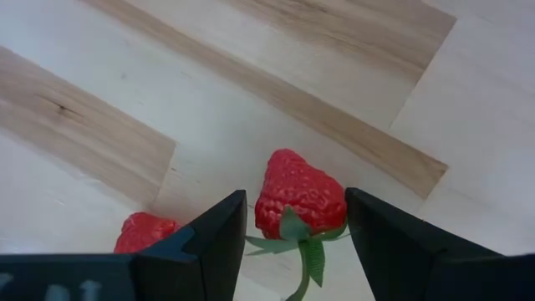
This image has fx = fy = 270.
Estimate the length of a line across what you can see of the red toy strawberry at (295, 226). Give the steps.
Real span ≈ 3.0 cm
Opposite edges: (255, 215), (336, 239)
Span in the image = √((336 - 255)² + (239 - 215)²) = 84 px
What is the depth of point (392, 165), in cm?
9.8
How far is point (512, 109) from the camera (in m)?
0.087
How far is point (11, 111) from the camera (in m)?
0.128
